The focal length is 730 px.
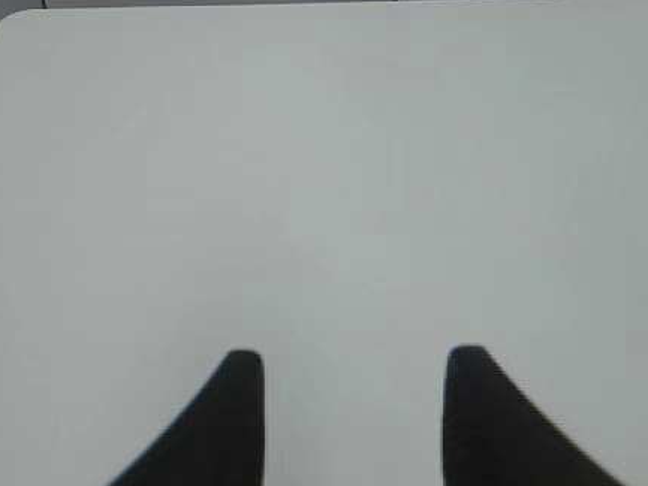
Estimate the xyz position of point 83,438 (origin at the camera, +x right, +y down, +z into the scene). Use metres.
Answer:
(-0.126, 0.102, 0.399)

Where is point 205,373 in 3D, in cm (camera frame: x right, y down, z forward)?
(-6.6, 7.3, 42.3)

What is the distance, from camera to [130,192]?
1.729 ft

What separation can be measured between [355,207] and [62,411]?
0.734ft

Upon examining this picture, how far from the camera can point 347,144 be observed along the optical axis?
22.01 inches

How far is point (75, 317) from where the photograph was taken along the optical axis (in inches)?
17.81

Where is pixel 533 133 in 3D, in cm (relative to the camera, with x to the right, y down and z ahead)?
(16.3, -8.5, 56.4)

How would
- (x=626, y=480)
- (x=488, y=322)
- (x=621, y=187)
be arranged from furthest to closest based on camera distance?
1. (x=621, y=187)
2. (x=488, y=322)
3. (x=626, y=480)

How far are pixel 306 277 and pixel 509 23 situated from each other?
357 millimetres

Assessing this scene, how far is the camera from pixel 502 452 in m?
0.088

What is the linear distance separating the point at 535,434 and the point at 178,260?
16.04 inches

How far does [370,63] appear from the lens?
632 millimetres

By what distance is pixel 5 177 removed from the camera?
543mm

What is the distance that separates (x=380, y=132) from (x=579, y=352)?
0.229m

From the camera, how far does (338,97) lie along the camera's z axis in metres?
0.599

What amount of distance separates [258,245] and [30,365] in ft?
0.496

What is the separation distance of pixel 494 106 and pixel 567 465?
53.3 centimetres

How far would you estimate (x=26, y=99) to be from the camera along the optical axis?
0.609m

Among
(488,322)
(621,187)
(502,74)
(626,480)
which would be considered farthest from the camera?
(502,74)

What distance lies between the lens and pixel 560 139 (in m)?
0.558

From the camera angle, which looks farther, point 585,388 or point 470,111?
point 470,111

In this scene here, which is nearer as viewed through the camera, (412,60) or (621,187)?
(621,187)
